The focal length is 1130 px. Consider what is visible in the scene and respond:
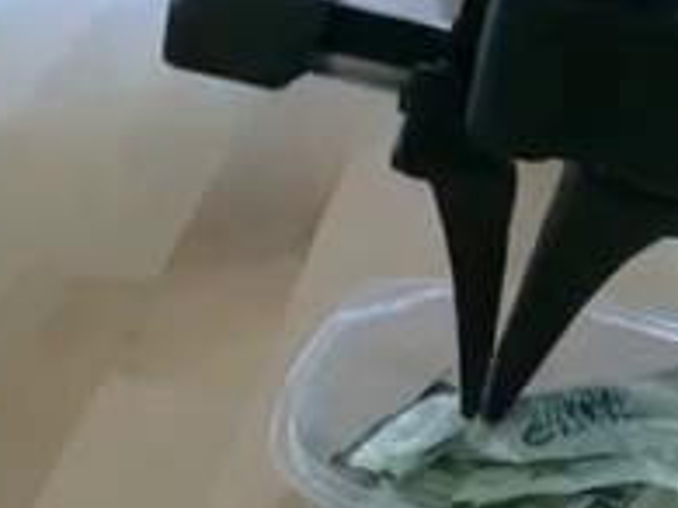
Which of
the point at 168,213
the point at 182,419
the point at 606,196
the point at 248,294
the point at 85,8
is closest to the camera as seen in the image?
the point at 606,196

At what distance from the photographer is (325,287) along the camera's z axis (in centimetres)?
41.0

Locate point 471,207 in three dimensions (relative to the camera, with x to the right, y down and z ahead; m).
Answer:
(0.031, -0.011, 0.268)

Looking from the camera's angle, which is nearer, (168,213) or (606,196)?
(606,196)

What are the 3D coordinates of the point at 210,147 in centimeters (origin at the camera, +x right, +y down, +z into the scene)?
(-5.3, -4.3, 48.3)

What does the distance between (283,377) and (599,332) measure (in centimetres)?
10.5

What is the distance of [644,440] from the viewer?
292 millimetres

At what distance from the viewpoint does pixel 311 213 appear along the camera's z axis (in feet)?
1.46

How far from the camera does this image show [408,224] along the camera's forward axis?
445 millimetres

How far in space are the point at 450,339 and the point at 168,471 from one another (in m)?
0.09

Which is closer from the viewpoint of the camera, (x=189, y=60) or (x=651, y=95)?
(x=651, y=95)

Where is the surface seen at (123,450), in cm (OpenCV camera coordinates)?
(-6.5, 6.0, 34.1)

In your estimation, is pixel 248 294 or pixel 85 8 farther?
pixel 85 8

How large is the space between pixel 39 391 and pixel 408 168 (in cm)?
15.7

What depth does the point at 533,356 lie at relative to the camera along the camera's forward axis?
28.3 cm

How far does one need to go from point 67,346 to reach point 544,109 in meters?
0.22

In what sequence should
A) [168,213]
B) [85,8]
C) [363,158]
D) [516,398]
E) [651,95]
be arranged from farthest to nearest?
[85,8]
[363,158]
[168,213]
[516,398]
[651,95]

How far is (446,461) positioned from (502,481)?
1.7 centimetres

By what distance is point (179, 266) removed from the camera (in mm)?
415

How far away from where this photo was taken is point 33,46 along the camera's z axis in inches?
21.45

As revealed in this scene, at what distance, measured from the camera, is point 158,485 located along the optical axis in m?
0.33

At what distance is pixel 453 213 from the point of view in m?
0.27

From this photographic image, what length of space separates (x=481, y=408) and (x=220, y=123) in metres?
0.24
